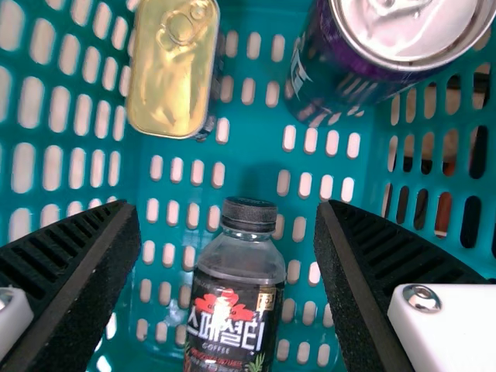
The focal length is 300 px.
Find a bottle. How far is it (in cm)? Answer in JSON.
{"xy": [237, 309], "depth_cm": 19.2}
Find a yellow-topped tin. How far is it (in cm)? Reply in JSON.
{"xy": [173, 65], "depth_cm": 20.4}
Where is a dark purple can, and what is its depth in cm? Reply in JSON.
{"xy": [348, 70], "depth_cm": 11.2}
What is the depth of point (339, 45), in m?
0.10
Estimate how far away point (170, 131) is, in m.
0.21
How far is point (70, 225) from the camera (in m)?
0.10
